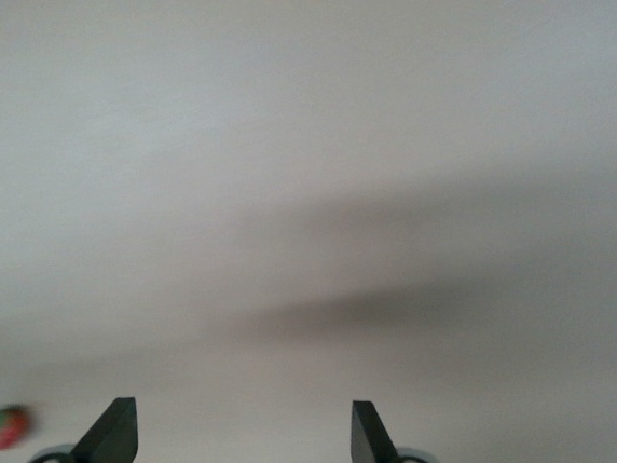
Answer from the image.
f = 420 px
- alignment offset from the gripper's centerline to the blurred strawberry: Left: 8.5 in and down: 4.1 in.
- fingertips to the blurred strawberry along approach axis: 7.0 in.
